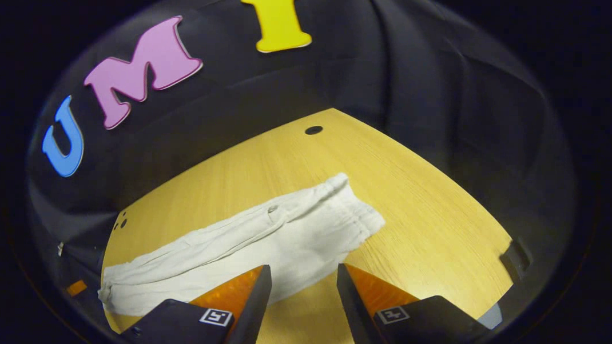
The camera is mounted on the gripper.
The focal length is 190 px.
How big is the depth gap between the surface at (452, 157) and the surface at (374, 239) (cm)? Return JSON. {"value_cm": 26.8}
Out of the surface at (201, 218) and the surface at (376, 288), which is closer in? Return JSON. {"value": "surface at (376, 288)"}
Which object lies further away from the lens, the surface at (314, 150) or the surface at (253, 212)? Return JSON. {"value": "surface at (314, 150)"}
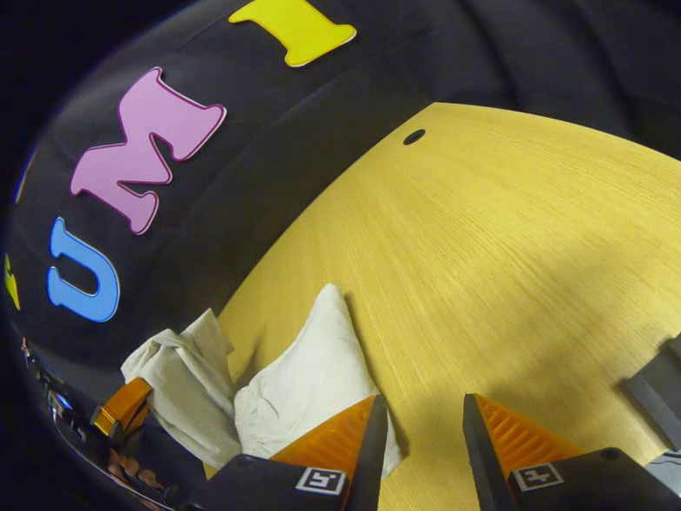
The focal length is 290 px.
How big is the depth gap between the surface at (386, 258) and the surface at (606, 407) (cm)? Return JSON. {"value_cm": 25.9}
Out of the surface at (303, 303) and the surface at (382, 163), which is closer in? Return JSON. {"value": "surface at (303, 303)"}
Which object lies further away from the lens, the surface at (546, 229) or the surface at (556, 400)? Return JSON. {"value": "surface at (546, 229)"}
